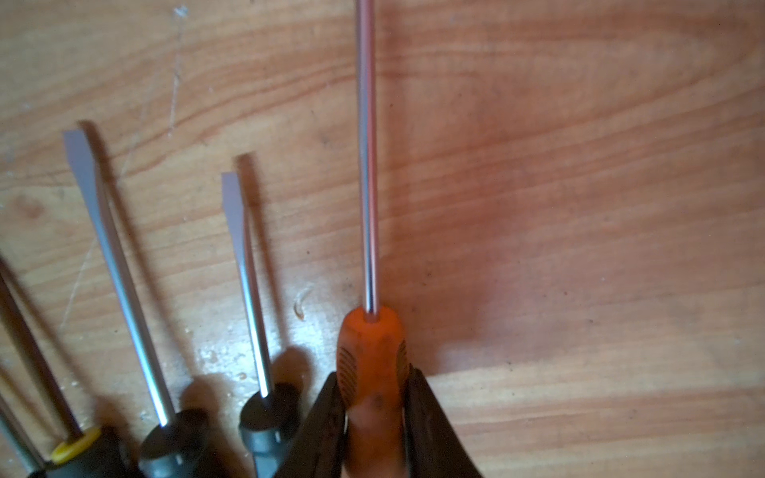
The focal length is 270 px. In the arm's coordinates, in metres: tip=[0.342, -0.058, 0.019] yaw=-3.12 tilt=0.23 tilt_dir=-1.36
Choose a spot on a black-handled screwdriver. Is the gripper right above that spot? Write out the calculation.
Black-handled screwdriver: pixel (89, 453)
Spot straight below the gripper: (377, 387)
Gap right in the picture ≈ -0.110 m
Gap up in the picture ≈ -0.030 m
Picture right, in the arm's axes = (cos(yaw), sin(yaw)) = (cos(-3.12), sin(-3.12)) = (-1.000, -0.022)
Picture up, in the arm's axes = (-sin(yaw), cos(yaw)) = (0.022, -1.000)
Move = gap right × picture right + gap up × picture up = -0.110 × (-1.000, -0.022) + (-0.030) × (0.022, -1.000) = (0.109, 0.032) m
Goal = tip + move = (0.342, -0.058) + (0.109, 0.032) = (0.451, -0.026) m
Distance to move = √(0.109² + 0.032²) = 0.114 m
Lined up (within 0.02 m)? 0.114 ≥ 0.02, so no
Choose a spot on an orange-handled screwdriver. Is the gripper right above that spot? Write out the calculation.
Orange-handled screwdriver: pixel (373, 364)
Spot straight below the gripper: (377, 387)
Gap right in the picture ≈ -0.001 m
Gap up in the picture ≈ 0.021 m
Picture right, in the arm's axes = (cos(yaw), sin(yaw)) = (cos(-3.12), sin(-3.12)) = (-1.000, -0.022)
Picture up, in the arm's axes = (-sin(yaw), cos(yaw)) = (0.022, -1.000)
Move = gap right × picture right + gap up × picture up = -0.001 × (-1.000, -0.022) + 0.021 × (0.022, -1.000) = (0.001, -0.021) m
Goal = tip + move = (0.342, -0.058) + (0.001, -0.021) = (0.343, -0.079) m
Distance to move = √(0.001² + (-0.021)²) = 0.021 m
Lined up (within 0.02 m)? 0.021 ≥ 0.02, so no
